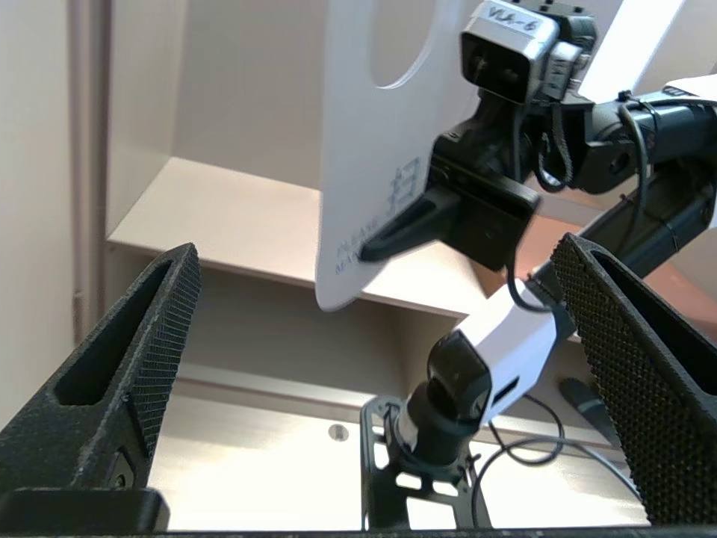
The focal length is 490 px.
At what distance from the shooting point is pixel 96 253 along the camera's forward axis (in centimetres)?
88.6

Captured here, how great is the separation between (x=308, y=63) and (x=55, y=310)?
80.4 cm

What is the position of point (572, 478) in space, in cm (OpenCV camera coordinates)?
(53.8, 52.9, 123.4)

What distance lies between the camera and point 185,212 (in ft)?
3.519

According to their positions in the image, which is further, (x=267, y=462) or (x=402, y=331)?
(x=402, y=331)

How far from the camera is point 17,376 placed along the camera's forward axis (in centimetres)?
66.8

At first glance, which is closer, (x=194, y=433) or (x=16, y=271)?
(x=16, y=271)

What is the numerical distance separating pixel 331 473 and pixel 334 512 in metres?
0.087

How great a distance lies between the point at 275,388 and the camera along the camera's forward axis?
1163mm

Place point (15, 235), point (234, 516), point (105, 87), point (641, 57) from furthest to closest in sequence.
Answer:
point (641, 57) > point (234, 516) > point (105, 87) > point (15, 235)

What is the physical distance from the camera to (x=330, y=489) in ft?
3.452

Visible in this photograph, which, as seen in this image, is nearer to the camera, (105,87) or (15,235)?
(15,235)

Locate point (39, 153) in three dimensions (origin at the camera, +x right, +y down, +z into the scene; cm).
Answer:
(-42.9, -15.5, 63.2)

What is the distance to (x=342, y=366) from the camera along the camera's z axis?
4.282 feet

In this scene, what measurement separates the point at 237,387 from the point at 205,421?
0.103 metres

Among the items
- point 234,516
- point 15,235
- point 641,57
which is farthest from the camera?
point 641,57

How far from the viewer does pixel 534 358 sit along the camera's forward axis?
0.491 metres

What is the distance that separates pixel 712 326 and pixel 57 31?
143.3cm

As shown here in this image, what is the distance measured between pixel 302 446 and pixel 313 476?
0.075 m

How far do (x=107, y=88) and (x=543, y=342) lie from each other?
29.15 inches

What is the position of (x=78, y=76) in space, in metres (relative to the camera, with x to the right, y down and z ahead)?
(-0.411, -0.283, 0.697)

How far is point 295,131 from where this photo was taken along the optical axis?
1.276m

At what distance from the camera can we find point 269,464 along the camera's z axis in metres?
1.054
